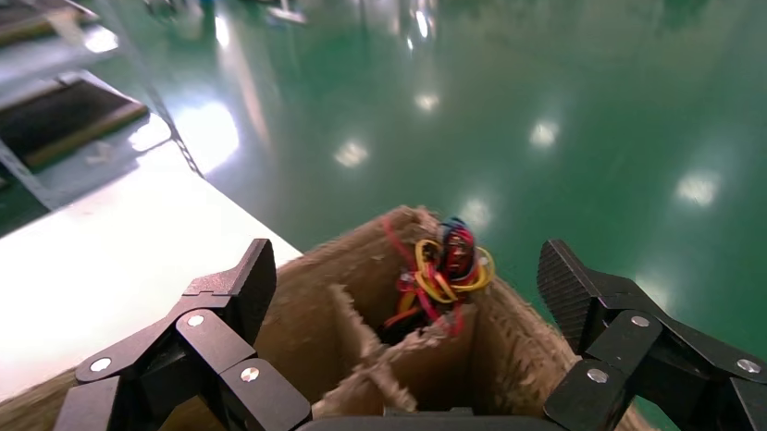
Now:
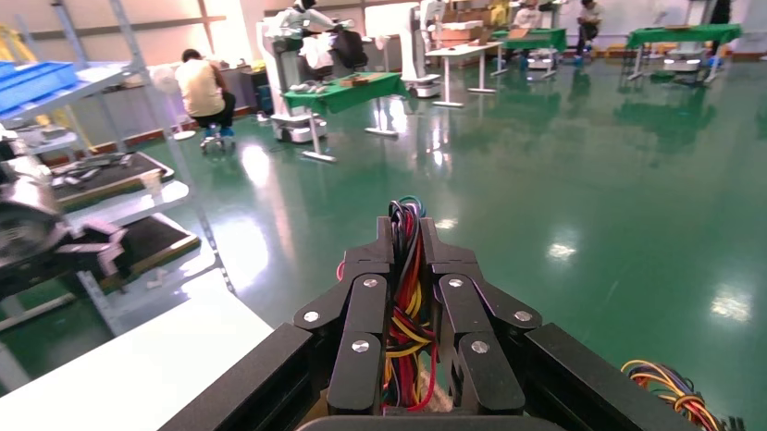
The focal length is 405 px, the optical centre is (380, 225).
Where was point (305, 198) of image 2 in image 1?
[273, 67]
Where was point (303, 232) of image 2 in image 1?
[272, 106]
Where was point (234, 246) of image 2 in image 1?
[196, 120]
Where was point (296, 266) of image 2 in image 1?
[267, 144]
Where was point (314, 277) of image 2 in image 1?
[287, 155]
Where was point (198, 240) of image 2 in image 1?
[145, 108]
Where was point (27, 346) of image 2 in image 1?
out of view
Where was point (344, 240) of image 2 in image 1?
[320, 115]
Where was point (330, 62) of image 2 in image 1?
out of view
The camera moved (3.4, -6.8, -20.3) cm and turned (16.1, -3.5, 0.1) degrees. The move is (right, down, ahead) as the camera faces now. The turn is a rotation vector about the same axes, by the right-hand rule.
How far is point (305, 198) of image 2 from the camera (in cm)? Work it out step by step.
In image 1: (273, 67)
Lens distortion: small
Without the rotation = (273, 67) rotated by (-16.1, 3.5, -0.1) degrees = (305, 189)
Parallax in y = 189 - 198 = -9 px, too small to triangulate
Estimated depth ≈ 359.7 cm
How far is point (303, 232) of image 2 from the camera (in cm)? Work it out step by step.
In image 1: (272, 106)
Lens distortion: small
Without the rotation = (272, 106) rotated by (-16.1, 3.5, -0.1) degrees = (302, 224)
Parallax in y = 224 - 232 = -8 px, too small to triangulate
Estimated depth ≈ 307.5 cm
